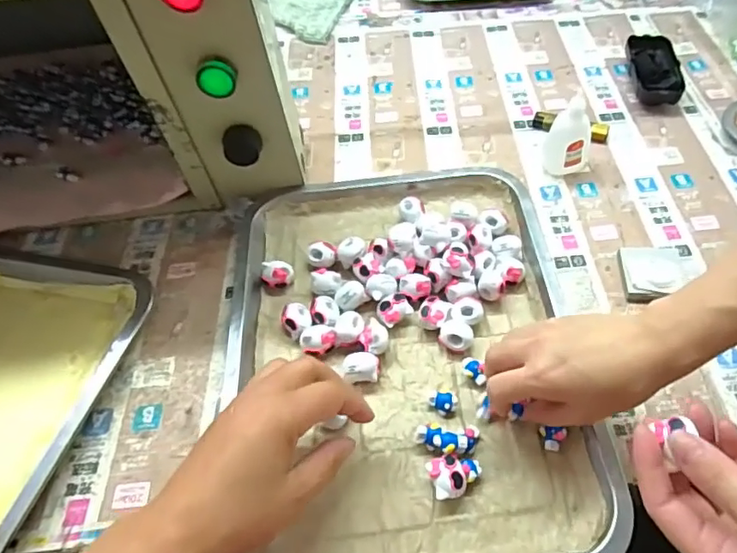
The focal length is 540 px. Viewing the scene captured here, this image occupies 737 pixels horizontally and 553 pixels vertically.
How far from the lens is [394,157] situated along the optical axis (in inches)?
22.00

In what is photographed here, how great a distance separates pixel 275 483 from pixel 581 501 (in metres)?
0.200

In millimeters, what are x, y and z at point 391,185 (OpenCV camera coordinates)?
(25, -88, 525)

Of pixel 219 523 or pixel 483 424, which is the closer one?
pixel 219 523

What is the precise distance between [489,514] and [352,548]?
90 millimetres

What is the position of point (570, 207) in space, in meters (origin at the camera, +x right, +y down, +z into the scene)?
(0.193, -0.066, 0.496)

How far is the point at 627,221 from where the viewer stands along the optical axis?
0.477m

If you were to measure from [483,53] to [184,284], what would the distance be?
43.6 centimetres

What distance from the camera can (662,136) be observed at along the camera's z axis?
1.755 ft

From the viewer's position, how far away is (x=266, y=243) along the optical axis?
1.645ft

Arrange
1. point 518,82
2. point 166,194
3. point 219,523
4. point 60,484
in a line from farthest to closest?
point 518,82 → point 166,194 → point 60,484 → point 219,523

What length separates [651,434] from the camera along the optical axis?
0.848 ft

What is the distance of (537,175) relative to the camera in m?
0.527

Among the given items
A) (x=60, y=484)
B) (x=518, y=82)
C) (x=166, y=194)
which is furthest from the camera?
(x=518, y=82)

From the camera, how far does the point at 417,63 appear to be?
647mm

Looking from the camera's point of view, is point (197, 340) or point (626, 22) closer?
point (197, 340)

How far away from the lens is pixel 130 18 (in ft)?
1.289

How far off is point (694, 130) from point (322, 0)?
491mm

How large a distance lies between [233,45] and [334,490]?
0.322m

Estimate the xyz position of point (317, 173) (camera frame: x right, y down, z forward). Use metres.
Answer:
(-0.048, -0.105, 0.559)

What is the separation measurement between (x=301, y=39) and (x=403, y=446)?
531 millimetres

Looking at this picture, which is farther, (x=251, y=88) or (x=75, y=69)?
(x=75, y=69)

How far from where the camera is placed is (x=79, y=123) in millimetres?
613
